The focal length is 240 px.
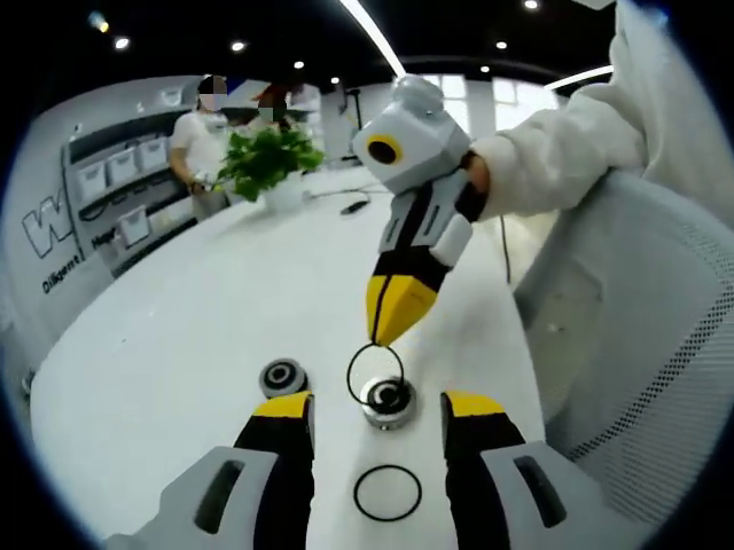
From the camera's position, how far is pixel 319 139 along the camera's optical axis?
3937 millimetres

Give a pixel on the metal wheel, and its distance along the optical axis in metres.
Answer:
(389, 399), 0.159 metres

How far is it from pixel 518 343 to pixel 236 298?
0.376m

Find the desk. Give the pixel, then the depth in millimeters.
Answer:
(208,311), 309 millimeters

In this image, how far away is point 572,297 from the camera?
0.196m

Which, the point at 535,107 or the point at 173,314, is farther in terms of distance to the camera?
the point at 535,107

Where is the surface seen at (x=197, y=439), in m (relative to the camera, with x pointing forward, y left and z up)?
(0.140, 0.157, -0.141)

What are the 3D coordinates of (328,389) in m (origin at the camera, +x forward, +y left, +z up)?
(0.193, 0.039, -0.092)

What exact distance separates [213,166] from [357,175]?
0.909 meters

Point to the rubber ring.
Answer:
(377, 371)

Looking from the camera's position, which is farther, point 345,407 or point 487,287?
point 487,287

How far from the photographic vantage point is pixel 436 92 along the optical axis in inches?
5.08

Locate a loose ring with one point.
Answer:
[389,494]

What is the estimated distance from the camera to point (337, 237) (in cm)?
48.5

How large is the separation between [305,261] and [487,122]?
530.8cm

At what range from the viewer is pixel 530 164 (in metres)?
0.174

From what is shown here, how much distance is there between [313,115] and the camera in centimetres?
359.5

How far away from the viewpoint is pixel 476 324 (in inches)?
9.40

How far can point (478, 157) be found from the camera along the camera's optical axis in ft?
0.560

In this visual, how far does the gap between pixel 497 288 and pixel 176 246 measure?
0.977m

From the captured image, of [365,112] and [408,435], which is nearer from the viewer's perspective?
[408,435]
